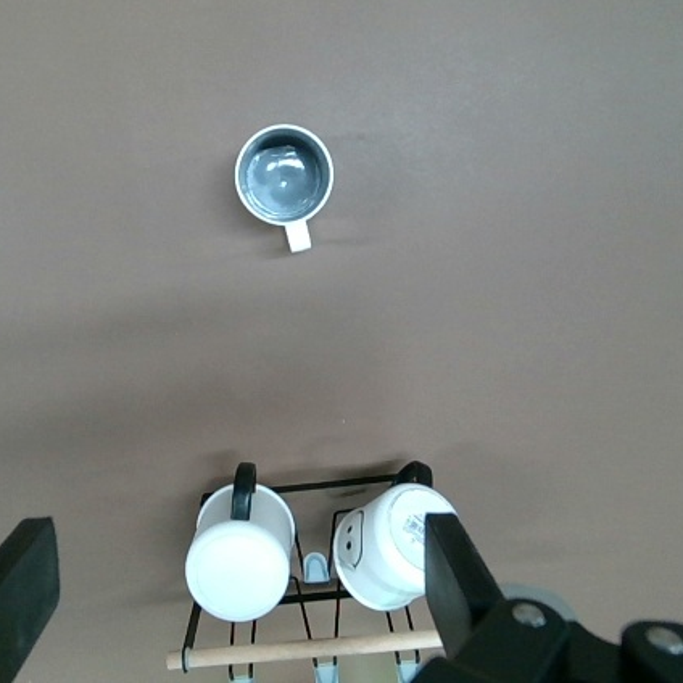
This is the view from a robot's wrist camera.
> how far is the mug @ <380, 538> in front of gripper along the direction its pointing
roughly 32.6 cm
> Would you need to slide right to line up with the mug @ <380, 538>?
yes
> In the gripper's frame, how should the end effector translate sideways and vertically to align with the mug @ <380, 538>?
right by 9.4 cm and down by 17.6 cm
